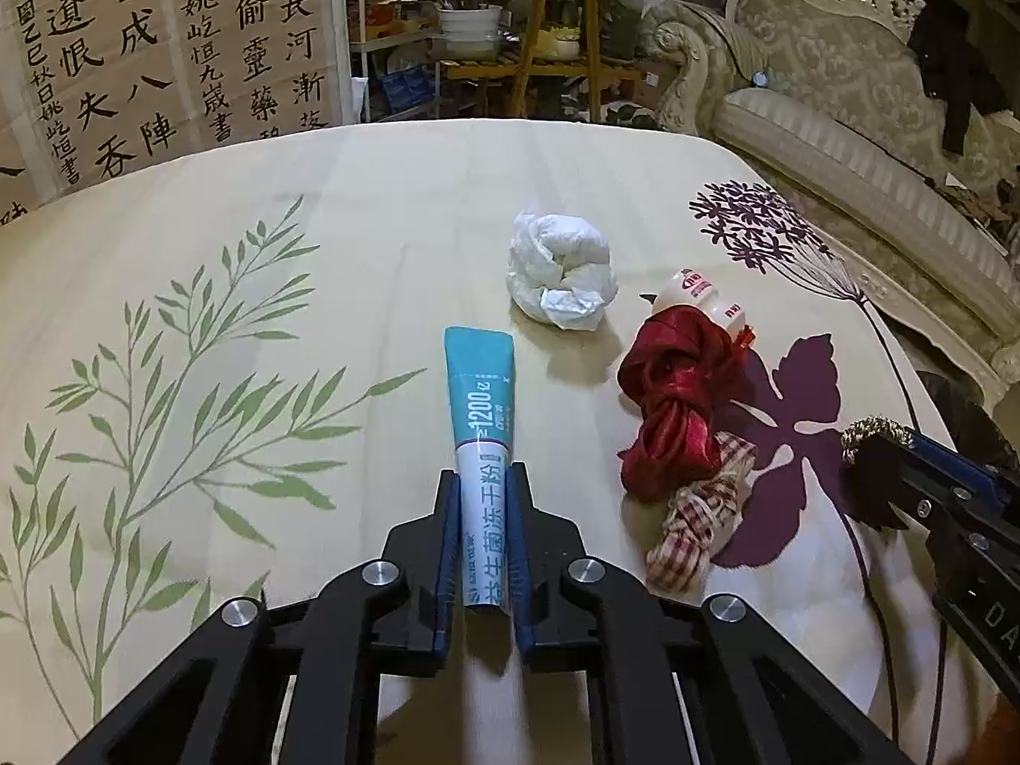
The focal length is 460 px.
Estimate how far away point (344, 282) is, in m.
0.187
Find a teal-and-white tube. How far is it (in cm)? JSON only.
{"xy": [479, 392], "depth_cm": 13.6}
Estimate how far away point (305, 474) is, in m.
0.131
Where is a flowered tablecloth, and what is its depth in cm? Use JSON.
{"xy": [176, 287], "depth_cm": 18.6}
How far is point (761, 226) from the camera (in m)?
0.231
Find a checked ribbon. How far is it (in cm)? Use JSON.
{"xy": [696, 519], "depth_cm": 11.0}
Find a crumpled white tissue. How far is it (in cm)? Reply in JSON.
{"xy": [561, 280], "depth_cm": 15.7}
